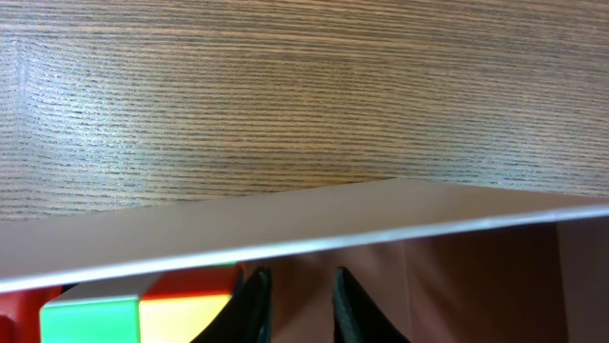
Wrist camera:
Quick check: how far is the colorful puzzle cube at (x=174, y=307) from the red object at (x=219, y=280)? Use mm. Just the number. 14
